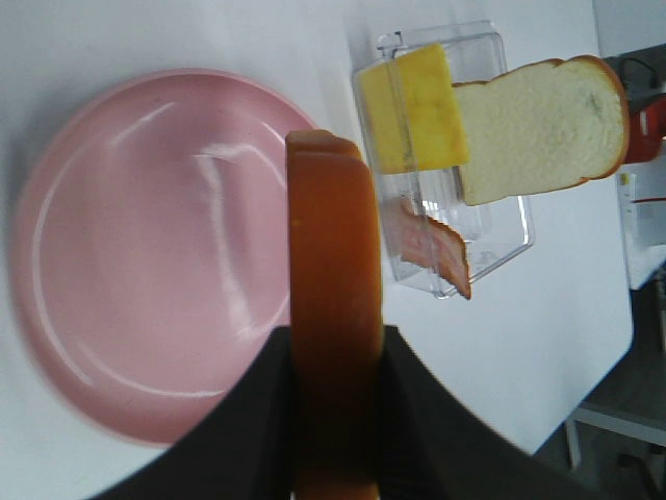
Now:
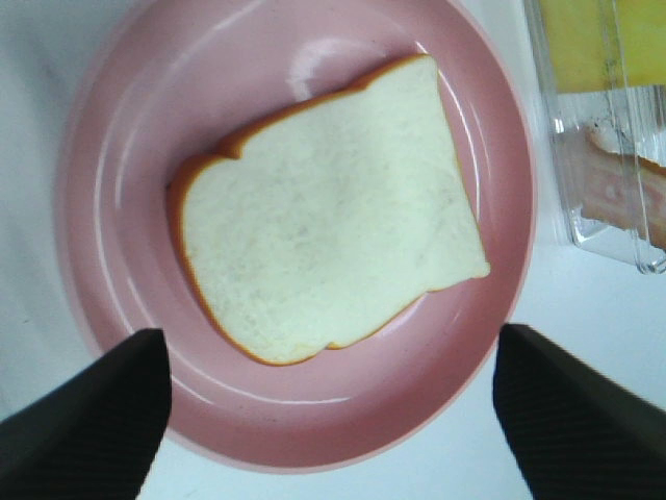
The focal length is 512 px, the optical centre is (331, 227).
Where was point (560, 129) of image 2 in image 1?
[384, 199]
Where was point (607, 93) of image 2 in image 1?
[406, 174]
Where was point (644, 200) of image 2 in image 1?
[433, 246]
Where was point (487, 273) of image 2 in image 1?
hidden
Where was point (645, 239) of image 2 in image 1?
[436, 273]
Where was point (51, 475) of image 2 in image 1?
on the gripper
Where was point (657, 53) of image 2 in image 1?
[431, 151]
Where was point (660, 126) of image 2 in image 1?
[457, 201]
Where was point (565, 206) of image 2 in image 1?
[390, 254]
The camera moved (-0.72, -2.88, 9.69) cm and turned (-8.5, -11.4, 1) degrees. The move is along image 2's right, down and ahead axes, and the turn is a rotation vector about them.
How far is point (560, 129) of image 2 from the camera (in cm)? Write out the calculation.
In image 1: (384, 199)
Lens distortion: small
With the camera's turn undone = (384, 199) rotated by (8.5, 11.4, -1) degrees = (492, 117)
Shift in x = 492 − 560 = -68 px
Pixels from centre = 492 − 331 = 161 px
Depth = (focal length × move right − pixels from centre × move ahead) / shift = (512 × (-0.72) − 161 × 9.69) / (-68) = (-368.64 − 1560.09) / (-68) = -1928.73 / (-68) = 28.4 cm
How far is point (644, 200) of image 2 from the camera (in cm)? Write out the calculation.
In image 1: (433, 246)
Lens distortion: small
With the camera's turn undone = (433, 246) rotated by (8.5, 11.4, -1) degrees = (546, 165)
Shift in x = 546 − 644 = -98 px
Pixels from centre = 546 − 331 = 215 px
Depth = (focal length × move right − pixels from centre × move ahead) / shift = (512 × (-0.72) − 215 × 9.69) / (-98) = (-368.64 − 2083.35) / (-98) = -2451.99 / (-98) = 25.0 cm
